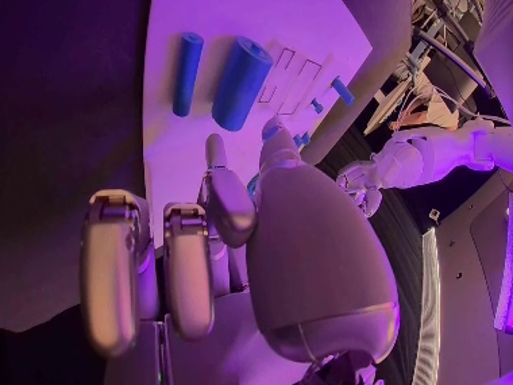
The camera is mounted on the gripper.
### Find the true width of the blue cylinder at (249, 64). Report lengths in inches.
Probably around 1.2 in.

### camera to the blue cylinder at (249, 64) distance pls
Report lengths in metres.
That's 0.116 m.

